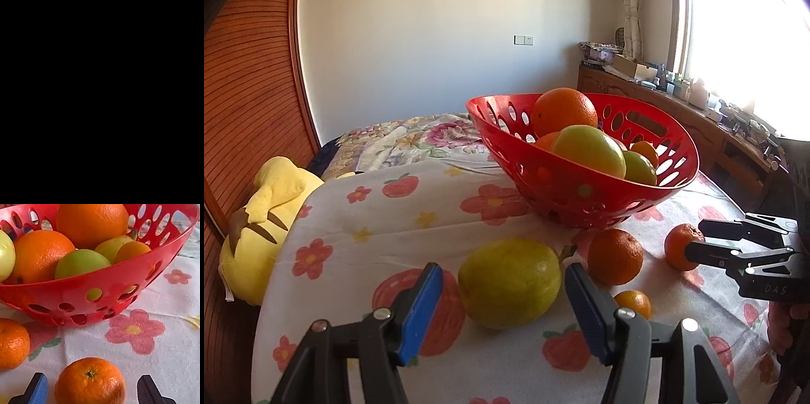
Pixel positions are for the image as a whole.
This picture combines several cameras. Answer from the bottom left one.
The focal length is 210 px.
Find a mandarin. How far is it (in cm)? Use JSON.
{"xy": [90, 391], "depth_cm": 11.7}
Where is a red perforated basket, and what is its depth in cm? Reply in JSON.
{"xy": [64, 299], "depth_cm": 12.7}
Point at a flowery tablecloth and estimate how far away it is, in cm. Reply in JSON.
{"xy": [199, 370], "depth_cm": 15.6}
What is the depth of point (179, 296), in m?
0.224
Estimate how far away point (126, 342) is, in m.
0.187
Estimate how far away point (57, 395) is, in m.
0.128
